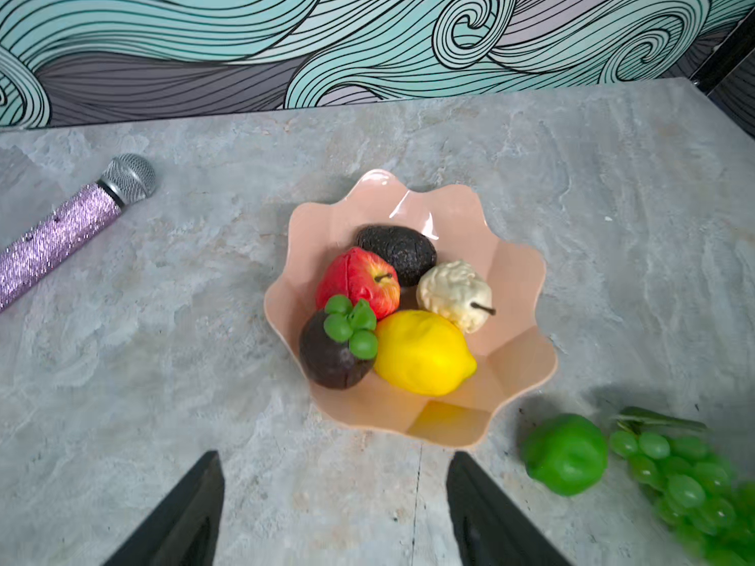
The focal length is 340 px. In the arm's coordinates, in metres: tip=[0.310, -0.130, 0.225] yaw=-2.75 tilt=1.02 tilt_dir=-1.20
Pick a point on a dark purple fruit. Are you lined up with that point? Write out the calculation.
Dark purple fruit: pixel (333, 368)
Where the gripper would land, going straight down: (321, 487)
Offset right in the picture ≈ 0.006 m
Offset up in the picture ≈ 0.067 m
Picture right, in the arm's axes = (cos(yaw), sin(yaw)) = (cos(-2.75), sin(-2.75)) = (-0.924, -0.382)
Picture up, in the arm's axes = (-sin(yaw), cos(yaw)) = (0.382, -0.924)
Move = offset right · picture right + offset up · picture up = 0.006 · (-0.924, -0.382) + 0.067 · (0.382, -0.924) = (0.020, -0.064) m
Goal = tip + move = (0.310, -0.130) + (0.020, -0.064) = (0.330, -0.194) m
Distance to move = √(0.020² + (-0.064)²) = 0.067 m
Lined up (within 0.02 m)? 0.067 ≥ 0.02, so no
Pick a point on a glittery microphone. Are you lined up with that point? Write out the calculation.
Glittery microphone: pixel (11, 273)
Where the gripper would land, going straight down: (321, 487)
Offset right in the picture ≈ -0.303 m
Offset up in the picture ≈ 0.167 m
Picture right, in the arm's axes = (cos(yaw), sin(yaw)) = (cos(-2.75), sin(-2.75)) = (-0.924, -0.382)
Picture up, in the arm's axes = (-sin(yaw), cos(yaw)) = (0.382, -0.924)
Move = offset right · picture right + offset up · picture up = -0.303 · (-0.924, -0.382) + 0.167 · (0.382, -0.924) = (0.344, -0.039) m
Goal = tip + move = (0.310, -0.130) + (0.344, -0.039) = (0.654, -0.169) m
Distance to move = √(0.344² + (-0.039)²) = 0.346 m
Lined up (within 0.02 m)? 0.346 ≥ 0.02, so no
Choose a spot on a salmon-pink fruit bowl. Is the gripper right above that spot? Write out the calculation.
Salmon-pink fruit bowl: pixel (512, 349)
Where the gripper would land, going straight down: (321, 487)
Offset right in the picture ≈ 0.166 m
Offset up in the picture ≈ 0.096 m
Picture right, in the arm's axes = (cos(yaw), sin(yaw)) = (cos(-2.75), sin(-2.75)) = (-0.924, -0.382)
Picture up, in the arm's axes = (-sin(yaw), cos(yaw)) = (0.382, -0.924)
Move = offset right · picture right + offset up · picture up = 0.166 · (-0.924, -0.382) + 0.096 · (0.382, -0.924) = (-0.117, -0.152) m
Goal = tip + move = (0.310, -0.130) + (-0.117, -0.152) = (0.193, -0.282) m
Distance to move = √((-0.117)² + (-0.152)²) = 0.192 m
Lined up (within 0.02 m)? 0.192 ≥ 0.02, so no
